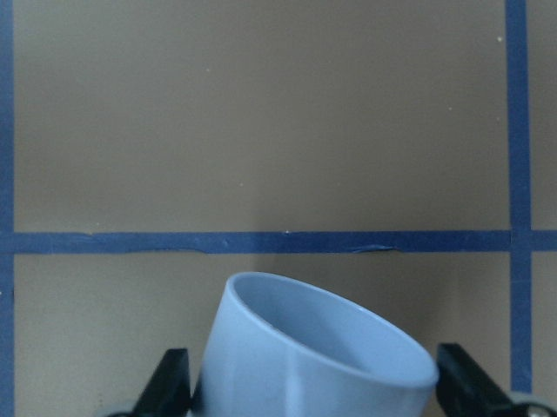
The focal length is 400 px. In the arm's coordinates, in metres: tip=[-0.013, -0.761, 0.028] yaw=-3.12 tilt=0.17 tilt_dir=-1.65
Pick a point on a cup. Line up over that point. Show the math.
Cup: at (305, 347)
Where the gripper would land: (310, 355)
Error right in the picture ≈ -0.004 m
Error up in the picture ≈ 0.014 m
Picture right, in the arm's axes = (cos(yaw), sin(yaw)) = (cos(-3.12), sin(-3.12)) = (-1.000, -0.022)
Picture up, in the arm's axes = (-sin(yaw), cos(yaw)) = (0.022, -1.000)
Move = error right * picture right + error up * picture up = -0.004 * (-1.000, -0.022) + 0.014 * (0.022, -1.000) = (0.004, -0.014) m
Goal = tip + move = (-0.013, -0.761) + (0.004, -0.014) = (-0.009, -0.775) m
Length of the move = sqrt(0.004^2 + (-0.014)^2) = 0.015 m
Already lined up (within 0.02 m)? 0.015 < 0.02, so yes
